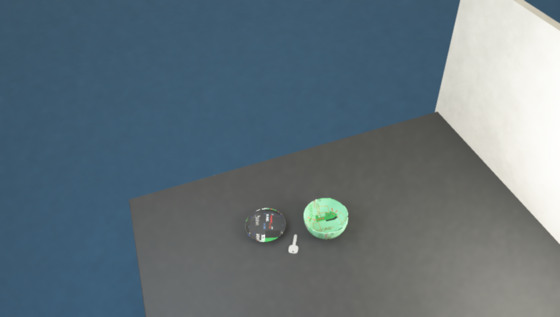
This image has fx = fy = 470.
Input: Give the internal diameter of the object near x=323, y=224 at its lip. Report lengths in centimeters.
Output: 11
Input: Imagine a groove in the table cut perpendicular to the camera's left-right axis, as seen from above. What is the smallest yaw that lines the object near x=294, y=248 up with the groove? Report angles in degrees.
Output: 13
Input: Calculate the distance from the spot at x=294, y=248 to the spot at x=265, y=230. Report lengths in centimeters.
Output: 9
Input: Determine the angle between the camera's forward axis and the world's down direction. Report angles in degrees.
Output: 45
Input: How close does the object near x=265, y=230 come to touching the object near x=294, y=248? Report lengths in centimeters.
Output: 3
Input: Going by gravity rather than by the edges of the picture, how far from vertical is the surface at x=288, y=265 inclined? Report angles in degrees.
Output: 90
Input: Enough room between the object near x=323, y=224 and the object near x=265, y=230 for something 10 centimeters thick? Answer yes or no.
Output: no
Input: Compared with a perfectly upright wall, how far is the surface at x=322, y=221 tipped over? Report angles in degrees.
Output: 90
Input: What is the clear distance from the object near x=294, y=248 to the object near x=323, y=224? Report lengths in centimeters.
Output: 3
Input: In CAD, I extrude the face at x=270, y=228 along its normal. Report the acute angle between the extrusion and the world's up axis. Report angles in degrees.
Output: 0
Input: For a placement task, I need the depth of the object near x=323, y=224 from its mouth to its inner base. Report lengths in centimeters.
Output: 5
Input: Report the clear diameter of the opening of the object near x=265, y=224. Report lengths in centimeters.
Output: 10
